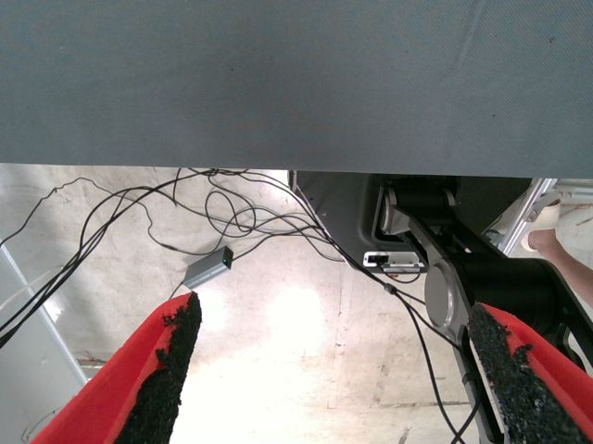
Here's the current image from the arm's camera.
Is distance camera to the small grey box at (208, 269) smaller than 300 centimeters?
yes
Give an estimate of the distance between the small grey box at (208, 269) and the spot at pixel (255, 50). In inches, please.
roughly 50.2 inches
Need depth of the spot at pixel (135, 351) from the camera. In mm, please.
roughly 71 millimeters
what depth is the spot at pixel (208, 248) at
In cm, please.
roughly 144.6 centimeters
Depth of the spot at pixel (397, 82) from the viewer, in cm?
roughly 20.2 centimeters
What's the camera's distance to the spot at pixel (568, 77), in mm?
roughly 204 millimeters
